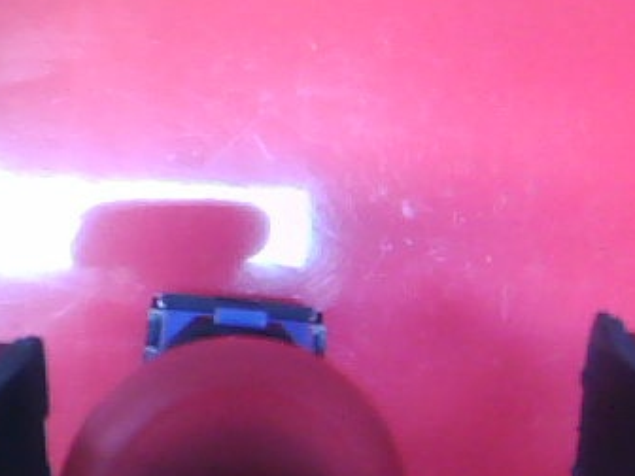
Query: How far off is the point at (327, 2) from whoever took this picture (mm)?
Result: Roughly 178 mm from the viewpoint.
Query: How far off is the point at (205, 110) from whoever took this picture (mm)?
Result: Roughly 174 mm from the viewpoint.
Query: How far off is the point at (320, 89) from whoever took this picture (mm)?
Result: Roughly 178 mm from the viewpoint.
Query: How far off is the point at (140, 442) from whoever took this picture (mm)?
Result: Roughly 99 mm from the viewpoint.
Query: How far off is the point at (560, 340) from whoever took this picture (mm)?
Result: Roughly 184 mm from the viewpoint.
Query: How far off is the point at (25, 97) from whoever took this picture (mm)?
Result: Roughly 169 mm from the viewpoint.
